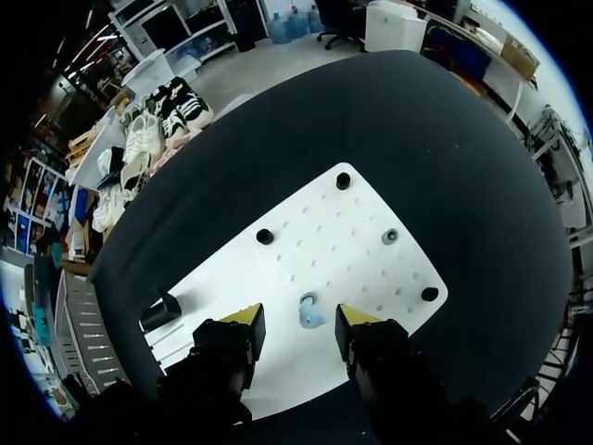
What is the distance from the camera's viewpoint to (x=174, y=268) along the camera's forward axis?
17.8 cm

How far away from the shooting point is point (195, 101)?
1.679 ft

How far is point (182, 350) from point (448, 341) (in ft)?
0.867

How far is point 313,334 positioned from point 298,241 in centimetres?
7.6

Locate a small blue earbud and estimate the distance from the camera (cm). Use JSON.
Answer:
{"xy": [309, 313], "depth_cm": 11.3}

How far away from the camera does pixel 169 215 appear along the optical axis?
0.195 metres

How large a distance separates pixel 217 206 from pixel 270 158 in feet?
0.241

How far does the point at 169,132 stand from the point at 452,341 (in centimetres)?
85.9

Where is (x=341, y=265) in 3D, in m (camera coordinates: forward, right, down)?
(0.149, 0.032, 0.026)

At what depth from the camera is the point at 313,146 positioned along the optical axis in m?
0.189

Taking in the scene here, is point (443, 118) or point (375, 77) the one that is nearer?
point (443, 118)

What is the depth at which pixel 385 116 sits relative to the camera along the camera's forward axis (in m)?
0.190

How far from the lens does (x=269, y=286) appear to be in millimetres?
153

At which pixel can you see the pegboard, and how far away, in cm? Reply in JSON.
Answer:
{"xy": [361, 250], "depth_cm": 15.0}

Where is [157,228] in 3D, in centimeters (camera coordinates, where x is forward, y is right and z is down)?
(19.4, -17.7, -0.5)

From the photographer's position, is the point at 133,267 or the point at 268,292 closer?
the point at 268,292

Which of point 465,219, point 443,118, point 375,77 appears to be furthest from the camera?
point 375,77

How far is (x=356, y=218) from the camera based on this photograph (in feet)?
0.514

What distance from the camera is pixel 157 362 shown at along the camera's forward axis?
150 millimetres
